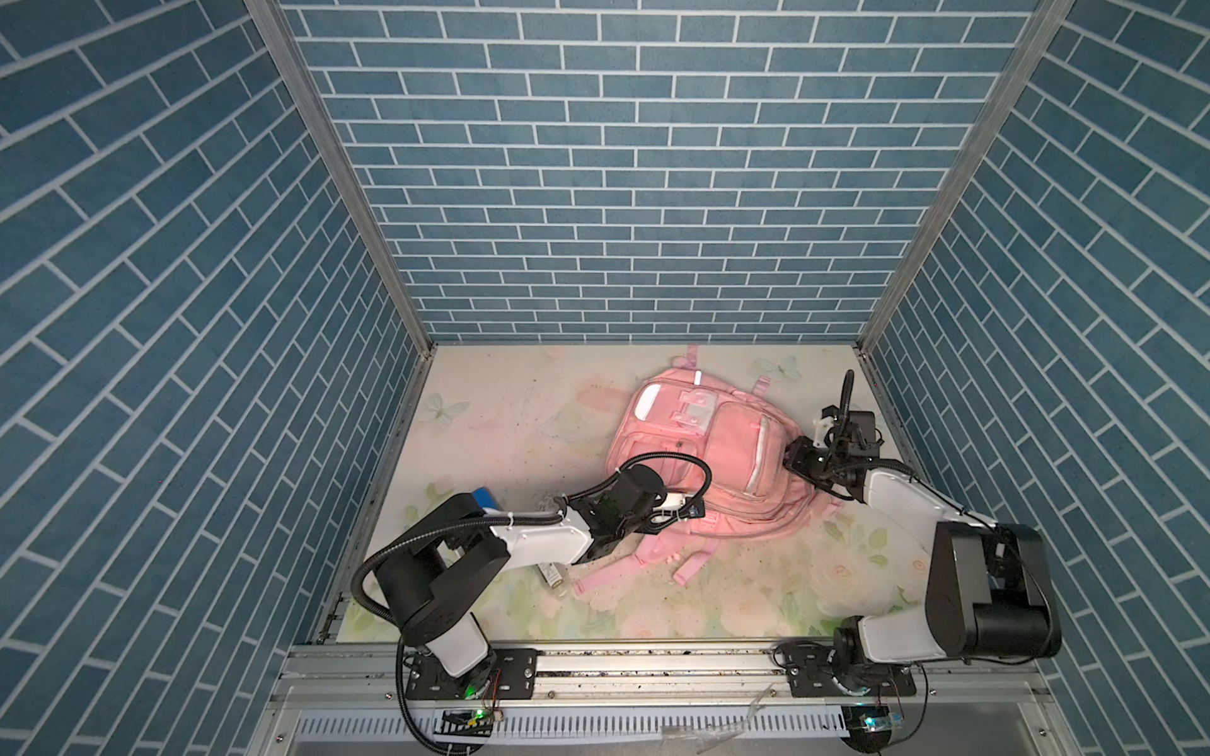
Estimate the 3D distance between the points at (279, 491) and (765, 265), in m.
1.048
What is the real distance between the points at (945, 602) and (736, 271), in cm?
80.7
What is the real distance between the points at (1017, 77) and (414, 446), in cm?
133.1
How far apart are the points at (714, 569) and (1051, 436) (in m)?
0.583
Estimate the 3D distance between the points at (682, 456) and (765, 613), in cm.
36.8
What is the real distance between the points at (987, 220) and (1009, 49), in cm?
27.0
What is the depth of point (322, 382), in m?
0.859
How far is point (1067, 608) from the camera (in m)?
0.706
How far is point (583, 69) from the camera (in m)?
0.781
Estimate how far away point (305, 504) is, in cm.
81.1
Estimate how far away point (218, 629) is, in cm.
63.8
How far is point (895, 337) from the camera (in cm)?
115.8
